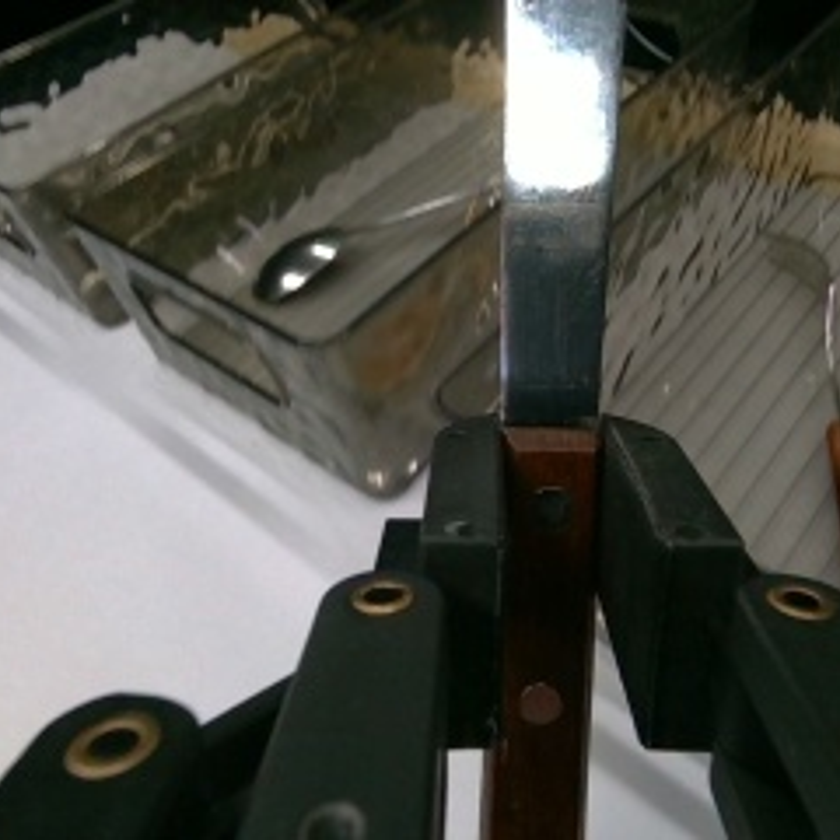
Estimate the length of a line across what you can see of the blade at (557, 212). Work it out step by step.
Real span ≈ 1.2 cm
Edge pixels: (505, 211), (607, 214)
Apparent span = √((607 − 505)² + (214 − 211)²) = 102 px
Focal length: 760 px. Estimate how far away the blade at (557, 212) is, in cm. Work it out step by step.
Distance from the camera = focal length × real span / apparent span = 760 × 1.2 / 102 = 8.9 cm
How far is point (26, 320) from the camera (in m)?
0.38
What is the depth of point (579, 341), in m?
0.09
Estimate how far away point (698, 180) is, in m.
0.26
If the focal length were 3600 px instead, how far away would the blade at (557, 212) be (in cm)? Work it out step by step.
Distance from the camera = focal length × real span / apparent span = 3600 × 1.2 / 102 = 42.4 cm
